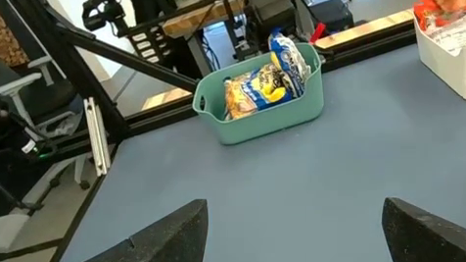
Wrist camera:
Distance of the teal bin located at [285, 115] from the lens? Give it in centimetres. ~48.4 cm
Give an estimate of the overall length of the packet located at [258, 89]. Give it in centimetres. ~10.6 cm
